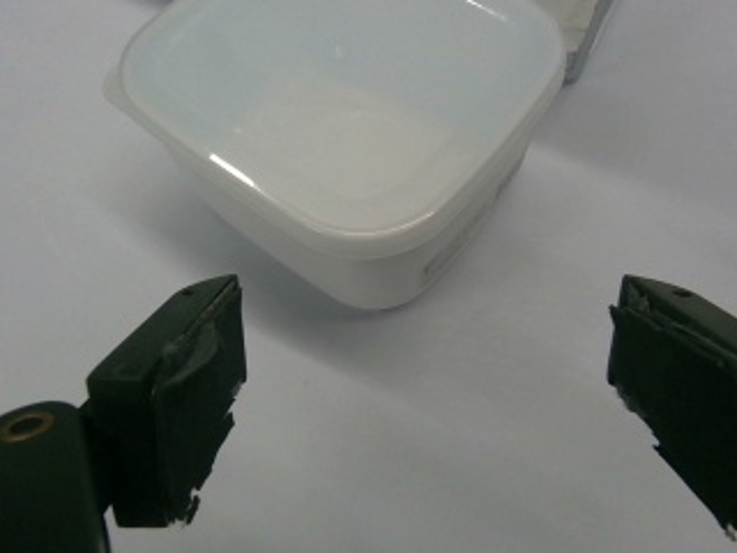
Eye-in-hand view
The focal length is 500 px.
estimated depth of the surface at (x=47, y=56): 26.5cm
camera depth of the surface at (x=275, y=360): 18.5cm
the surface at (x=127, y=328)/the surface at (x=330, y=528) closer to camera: the surface at (x=330, y=528)
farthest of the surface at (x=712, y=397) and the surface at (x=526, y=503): the surface at (x=526, y=503)
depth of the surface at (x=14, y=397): 18.5cm
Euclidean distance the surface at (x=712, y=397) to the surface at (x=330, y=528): 12.6cm
